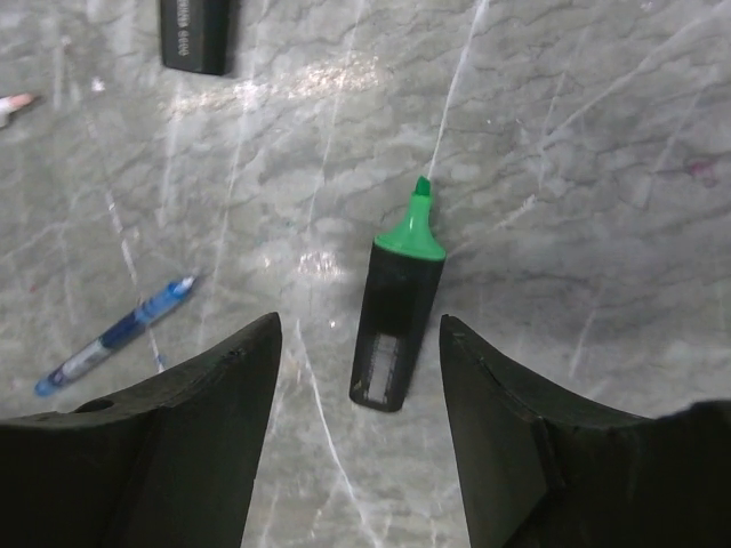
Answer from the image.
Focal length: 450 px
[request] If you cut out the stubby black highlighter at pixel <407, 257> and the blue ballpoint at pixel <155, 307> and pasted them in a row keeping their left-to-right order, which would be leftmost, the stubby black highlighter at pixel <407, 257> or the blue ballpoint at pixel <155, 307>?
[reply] the blue ballpoint
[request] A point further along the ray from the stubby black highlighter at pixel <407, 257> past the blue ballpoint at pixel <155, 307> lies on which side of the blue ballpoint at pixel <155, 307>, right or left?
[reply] left
